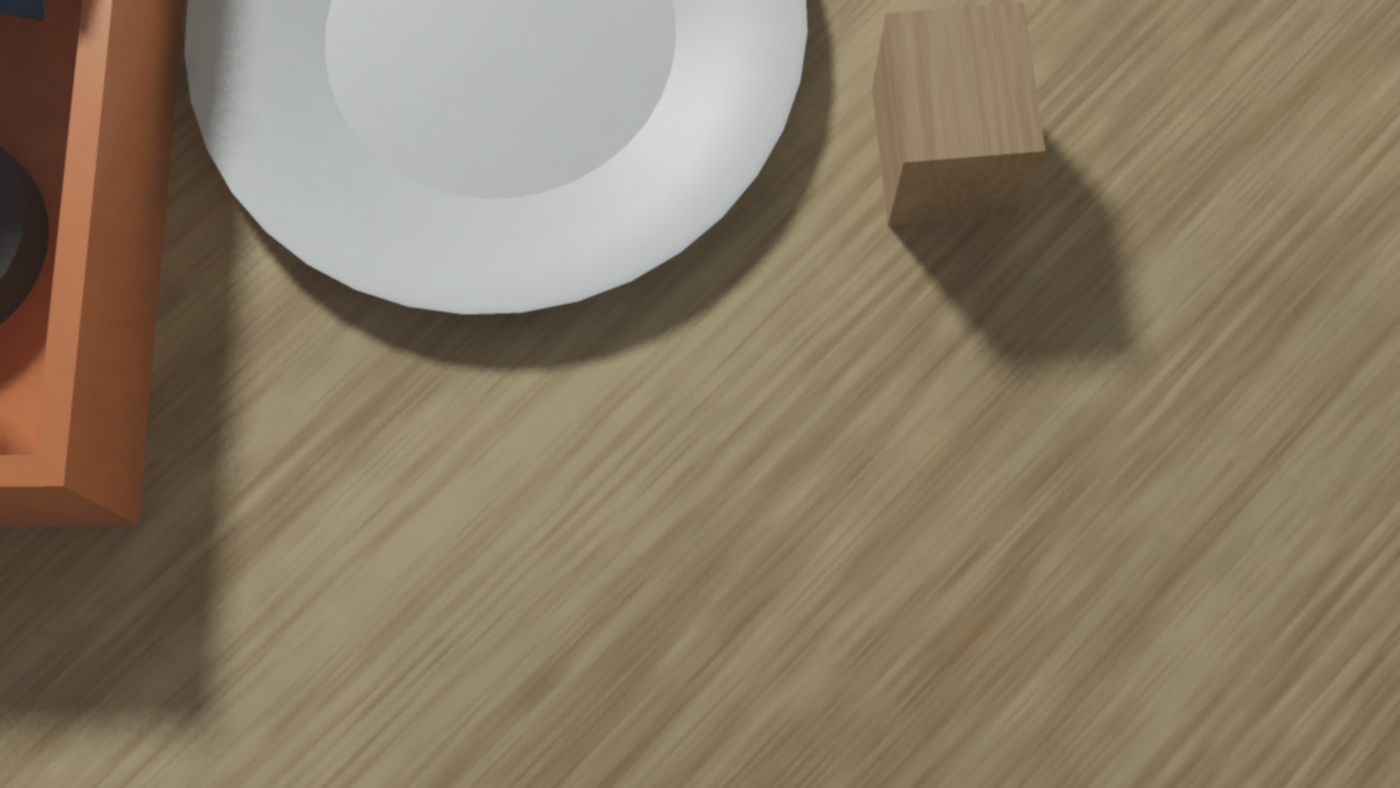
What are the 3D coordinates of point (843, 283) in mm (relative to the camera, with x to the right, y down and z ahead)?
(59, -45, 669)

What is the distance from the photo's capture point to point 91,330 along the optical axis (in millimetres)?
602

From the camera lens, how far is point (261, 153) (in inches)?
26.49

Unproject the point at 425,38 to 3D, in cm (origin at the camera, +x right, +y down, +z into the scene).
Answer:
(-11.8, -15.2, 69.7)

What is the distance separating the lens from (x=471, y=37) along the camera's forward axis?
697mm

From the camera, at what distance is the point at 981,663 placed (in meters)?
0.63

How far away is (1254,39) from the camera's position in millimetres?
694

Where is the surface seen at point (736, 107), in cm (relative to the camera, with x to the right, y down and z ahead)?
(1.5, -11.9, 67.5)

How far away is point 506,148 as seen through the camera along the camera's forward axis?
2.241 feet

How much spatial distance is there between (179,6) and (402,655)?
29.9 centimetres

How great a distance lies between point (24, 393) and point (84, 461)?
0.09 meters

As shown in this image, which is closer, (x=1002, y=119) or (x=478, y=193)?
(x=1002, y=119)

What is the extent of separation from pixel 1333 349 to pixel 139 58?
49.6 centimetres

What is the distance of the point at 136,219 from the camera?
0.65m

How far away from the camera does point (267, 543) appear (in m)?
0.65

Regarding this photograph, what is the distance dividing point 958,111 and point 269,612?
1.083ft

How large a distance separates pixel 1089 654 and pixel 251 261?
0.37 meters

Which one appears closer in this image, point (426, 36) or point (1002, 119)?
point (1002, 119)

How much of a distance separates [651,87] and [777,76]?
0.06 metres

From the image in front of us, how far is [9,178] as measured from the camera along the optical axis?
659 millimetres
